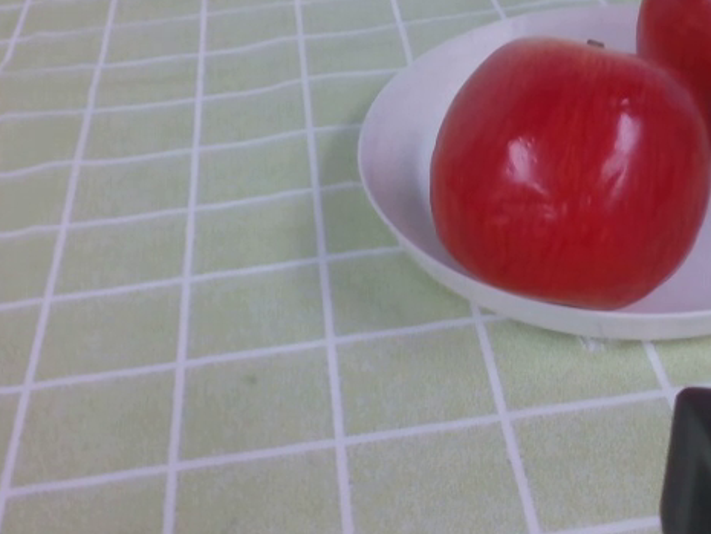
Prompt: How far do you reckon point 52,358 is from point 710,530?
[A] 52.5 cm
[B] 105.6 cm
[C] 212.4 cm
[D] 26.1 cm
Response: D

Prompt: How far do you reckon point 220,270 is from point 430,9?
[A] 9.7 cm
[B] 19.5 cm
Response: B

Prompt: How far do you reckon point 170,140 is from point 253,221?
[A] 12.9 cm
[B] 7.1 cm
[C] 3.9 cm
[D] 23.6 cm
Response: B

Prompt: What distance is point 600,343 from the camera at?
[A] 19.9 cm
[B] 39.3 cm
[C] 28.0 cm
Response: C

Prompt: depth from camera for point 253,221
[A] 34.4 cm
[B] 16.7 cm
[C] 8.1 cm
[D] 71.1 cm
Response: A

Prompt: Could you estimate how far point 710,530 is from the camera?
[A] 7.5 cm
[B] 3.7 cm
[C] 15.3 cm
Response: A

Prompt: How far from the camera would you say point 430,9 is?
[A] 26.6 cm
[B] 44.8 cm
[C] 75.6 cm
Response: B

